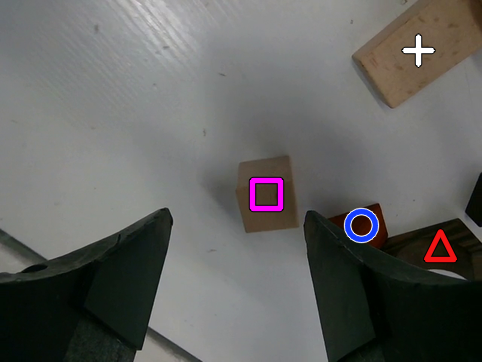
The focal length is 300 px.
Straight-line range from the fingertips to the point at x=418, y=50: 11 cm.
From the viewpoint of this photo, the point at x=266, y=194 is 15 cm away.
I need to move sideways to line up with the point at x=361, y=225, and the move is 7 cm right.
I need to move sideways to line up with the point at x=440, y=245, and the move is 12 cm right.
